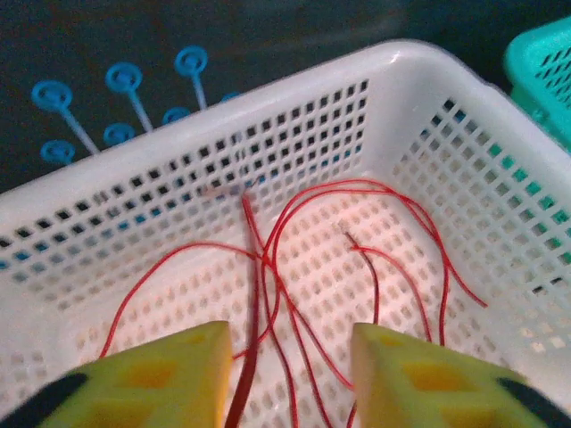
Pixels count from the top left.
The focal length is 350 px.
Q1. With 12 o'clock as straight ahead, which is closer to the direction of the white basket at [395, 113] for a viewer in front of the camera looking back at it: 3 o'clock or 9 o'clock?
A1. 9 o'clock

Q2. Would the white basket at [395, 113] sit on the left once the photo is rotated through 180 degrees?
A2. Yes

